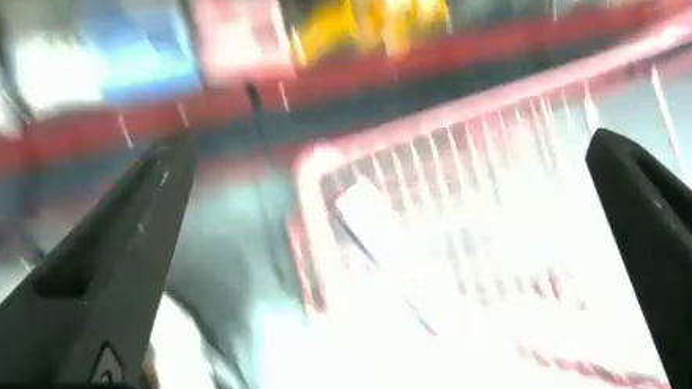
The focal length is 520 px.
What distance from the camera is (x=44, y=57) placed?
2.075ft

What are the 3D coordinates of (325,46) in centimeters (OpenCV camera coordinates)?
(-2.8, -19.8, 68.1)

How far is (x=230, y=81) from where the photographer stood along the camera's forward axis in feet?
2.211

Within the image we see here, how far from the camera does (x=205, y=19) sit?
0.641 meters

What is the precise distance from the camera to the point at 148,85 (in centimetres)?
64.6

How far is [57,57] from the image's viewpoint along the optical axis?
0.634 metres

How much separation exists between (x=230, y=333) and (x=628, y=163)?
101.9 centimetres

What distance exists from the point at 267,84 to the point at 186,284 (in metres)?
0.540

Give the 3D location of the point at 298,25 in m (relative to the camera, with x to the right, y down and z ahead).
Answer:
(-0.063, -0.221, 0.664)

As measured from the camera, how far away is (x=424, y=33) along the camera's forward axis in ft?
2.285

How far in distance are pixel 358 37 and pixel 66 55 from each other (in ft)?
1.217

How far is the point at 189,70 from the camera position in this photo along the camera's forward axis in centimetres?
64.6

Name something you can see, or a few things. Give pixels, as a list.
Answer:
- pink wire cart (509, 211)

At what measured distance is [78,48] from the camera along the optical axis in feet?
2.078

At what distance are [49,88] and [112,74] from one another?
0.084 metres
